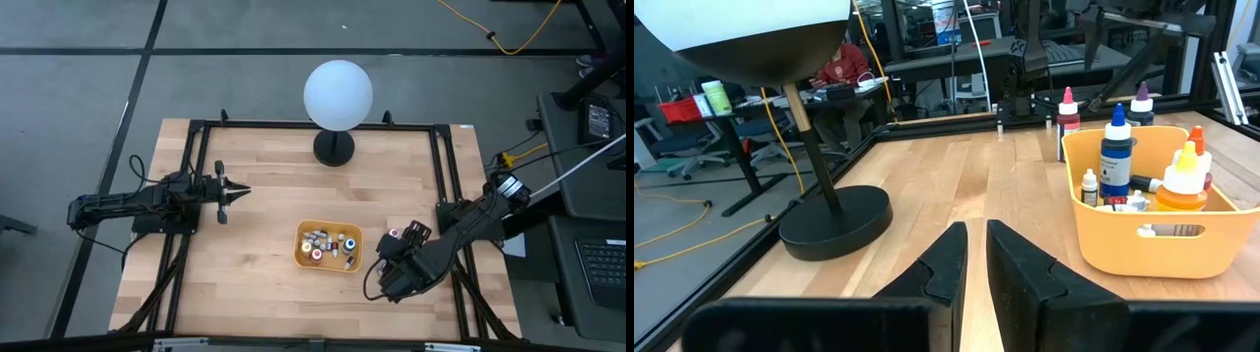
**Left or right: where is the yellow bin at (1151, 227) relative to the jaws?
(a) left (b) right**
b

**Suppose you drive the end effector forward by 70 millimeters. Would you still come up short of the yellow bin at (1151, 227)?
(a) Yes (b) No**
a

